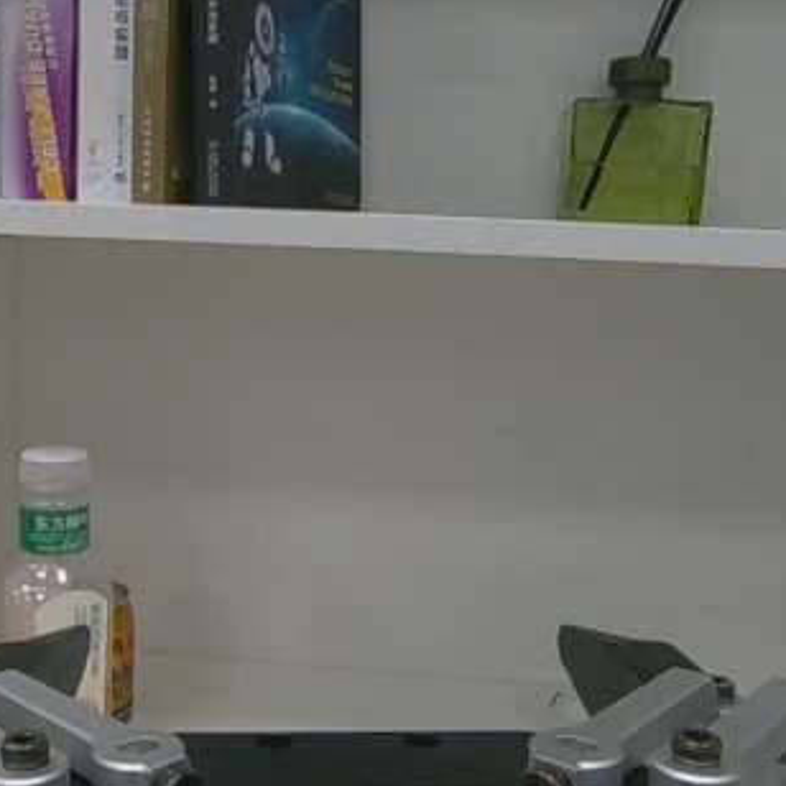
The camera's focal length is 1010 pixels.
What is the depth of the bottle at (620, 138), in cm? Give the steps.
Actual size ~ 9.1 cm
Edges: (569, 133), (709, 147)
Size in the image = sqrt((709 - 569)**2 + (147 - 133)**2) = 141 px
Depth = focal length * actual size / size in the image = 1010 * 9.1 / 141 = 65.2 cm
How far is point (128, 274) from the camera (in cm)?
76.1
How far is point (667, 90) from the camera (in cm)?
70.0
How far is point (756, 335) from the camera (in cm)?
71.8
